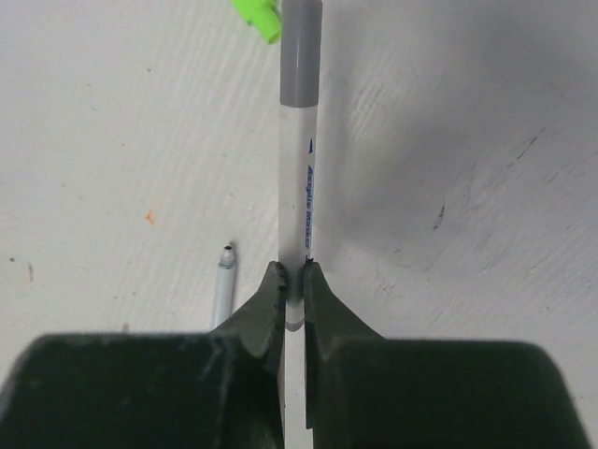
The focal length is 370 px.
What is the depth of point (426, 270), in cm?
16.4
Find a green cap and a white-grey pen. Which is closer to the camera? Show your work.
Green cap: pixel (258, 13), depth ≈ 13.9 cm
White-grey pen: pixel (302, 14), depth ≈ 10.4 cm
Depths: 10.4 < 13.9
Closer: white-grey pen
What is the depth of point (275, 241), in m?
0.183
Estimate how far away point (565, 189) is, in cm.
13.7
